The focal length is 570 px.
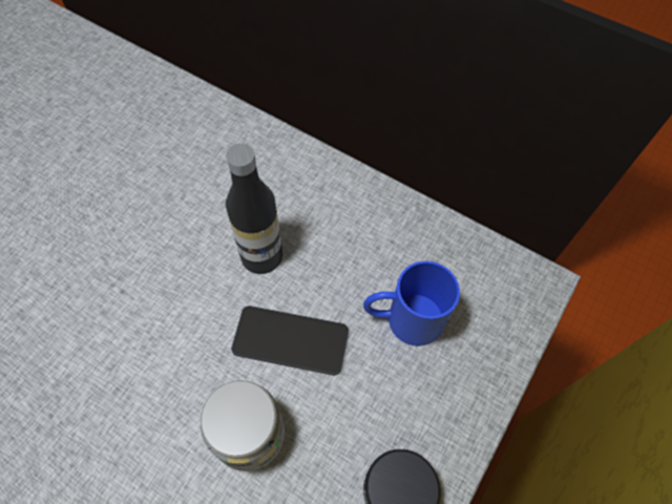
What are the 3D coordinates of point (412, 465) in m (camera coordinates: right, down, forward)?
(0.085, 0.240, 0.645)

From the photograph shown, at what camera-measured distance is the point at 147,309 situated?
0.763 meters

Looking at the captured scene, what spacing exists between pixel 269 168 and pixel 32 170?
36.3cm

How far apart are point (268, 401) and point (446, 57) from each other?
73.3 cm

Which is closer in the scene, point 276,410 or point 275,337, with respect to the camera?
point 276,410

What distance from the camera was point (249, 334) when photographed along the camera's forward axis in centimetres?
74.1

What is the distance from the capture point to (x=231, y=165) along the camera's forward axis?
1.950 ft

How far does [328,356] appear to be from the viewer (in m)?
0.729

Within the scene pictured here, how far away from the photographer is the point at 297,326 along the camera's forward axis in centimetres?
74.7

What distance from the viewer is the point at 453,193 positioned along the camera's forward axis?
1.362 m

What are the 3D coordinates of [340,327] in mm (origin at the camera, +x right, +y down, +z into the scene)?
(6, 98, 748)

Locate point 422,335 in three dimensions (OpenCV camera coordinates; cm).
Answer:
(10.7, 10.3, 70.8)

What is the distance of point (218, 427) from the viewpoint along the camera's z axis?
1.968ft

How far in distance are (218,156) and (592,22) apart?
1.940 feet

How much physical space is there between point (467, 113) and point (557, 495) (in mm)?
695

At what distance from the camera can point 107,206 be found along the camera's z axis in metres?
0.836

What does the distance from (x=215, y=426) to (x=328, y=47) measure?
0.874 m

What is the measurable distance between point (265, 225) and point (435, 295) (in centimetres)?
24.3

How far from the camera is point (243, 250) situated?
2.416ft
